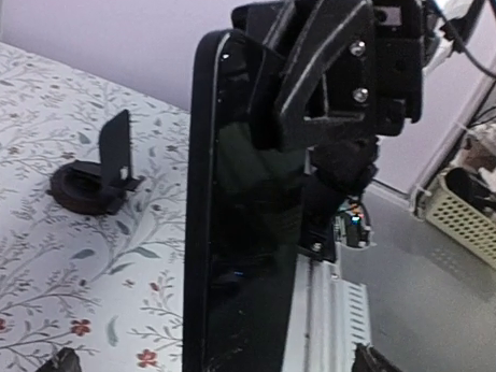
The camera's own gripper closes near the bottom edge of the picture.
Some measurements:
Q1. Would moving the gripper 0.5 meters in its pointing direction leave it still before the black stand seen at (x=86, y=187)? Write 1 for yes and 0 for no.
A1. 0

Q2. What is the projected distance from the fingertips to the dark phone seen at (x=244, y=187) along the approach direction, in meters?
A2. 0.033 meters forward.

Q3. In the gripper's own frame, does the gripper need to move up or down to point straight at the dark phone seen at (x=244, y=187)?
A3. To aim directly at the dark phone seen at (x=244, y=187), the end effector must shift, in its own frame, up.

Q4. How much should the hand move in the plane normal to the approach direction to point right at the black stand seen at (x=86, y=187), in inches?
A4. You'd move 6.0 inches to the left and 3.6 inches down.

